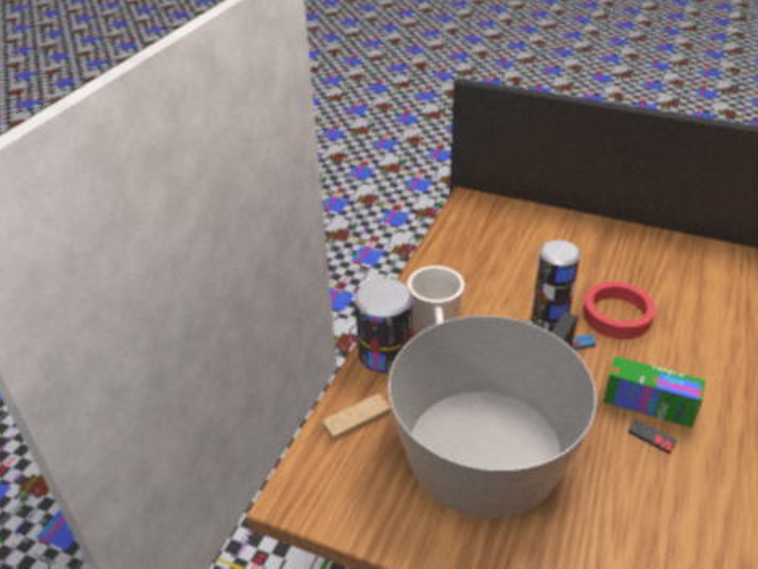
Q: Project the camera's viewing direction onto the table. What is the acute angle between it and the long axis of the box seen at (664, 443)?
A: About 49 deg.
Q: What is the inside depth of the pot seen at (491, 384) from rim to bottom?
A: About 113 mm.
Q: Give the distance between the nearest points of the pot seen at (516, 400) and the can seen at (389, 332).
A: About 54 mm.
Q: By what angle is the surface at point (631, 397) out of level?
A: About 90 deg.
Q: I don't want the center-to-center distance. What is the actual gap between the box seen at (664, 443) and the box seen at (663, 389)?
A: About 16 mm.
